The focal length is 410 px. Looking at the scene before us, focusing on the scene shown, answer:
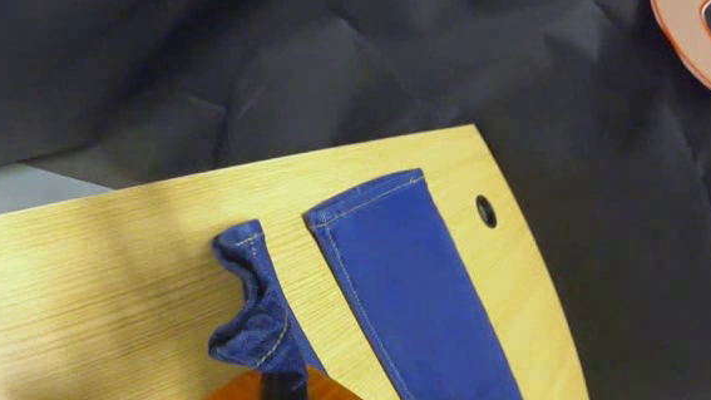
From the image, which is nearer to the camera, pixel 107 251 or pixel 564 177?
pixel 107 251

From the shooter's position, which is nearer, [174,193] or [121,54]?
[174,193]

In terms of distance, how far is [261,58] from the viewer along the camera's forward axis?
0.674 metres

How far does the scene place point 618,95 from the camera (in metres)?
0.512

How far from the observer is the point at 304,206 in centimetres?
32.0

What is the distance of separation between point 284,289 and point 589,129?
562 millimetres

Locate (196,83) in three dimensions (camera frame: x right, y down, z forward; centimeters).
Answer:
(-29.8, -25.6, 69.4)

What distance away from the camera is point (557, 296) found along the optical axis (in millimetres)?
680

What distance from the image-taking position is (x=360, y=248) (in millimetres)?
342

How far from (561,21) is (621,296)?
0.521m

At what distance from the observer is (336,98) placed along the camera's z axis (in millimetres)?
730

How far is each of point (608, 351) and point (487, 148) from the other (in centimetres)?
50.6

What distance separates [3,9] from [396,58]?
62.5 centimetres

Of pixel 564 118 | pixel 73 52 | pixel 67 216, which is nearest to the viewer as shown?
pixel 67 216

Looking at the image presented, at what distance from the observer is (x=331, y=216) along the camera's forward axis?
329mm

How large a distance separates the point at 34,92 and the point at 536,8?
0.835 meters

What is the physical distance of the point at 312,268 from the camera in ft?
0.978

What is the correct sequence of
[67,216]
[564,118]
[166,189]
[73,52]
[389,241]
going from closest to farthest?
1. [67,216]
2. [166,189]
3. [389,241]
4. [73,52]
5. [564,118]

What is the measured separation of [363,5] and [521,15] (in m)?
0.270

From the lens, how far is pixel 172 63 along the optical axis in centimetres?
62.1

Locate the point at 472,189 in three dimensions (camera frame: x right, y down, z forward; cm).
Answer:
(17.4, -1.6, 58.0)

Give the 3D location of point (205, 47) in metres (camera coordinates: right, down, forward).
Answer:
(-0.255, -0.308, 0.621)

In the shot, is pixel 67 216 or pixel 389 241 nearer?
pixel 67 216
